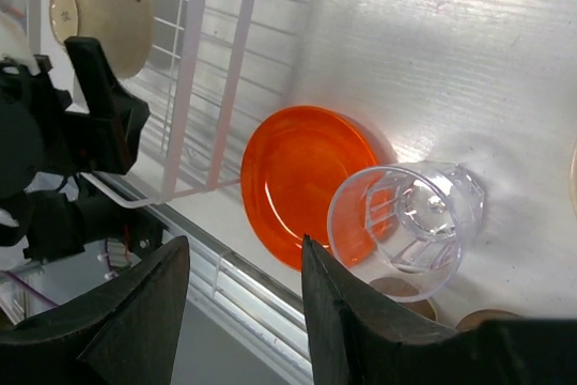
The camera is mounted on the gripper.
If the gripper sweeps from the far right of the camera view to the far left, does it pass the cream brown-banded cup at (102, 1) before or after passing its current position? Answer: After
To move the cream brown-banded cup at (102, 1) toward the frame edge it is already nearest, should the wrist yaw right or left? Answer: Right
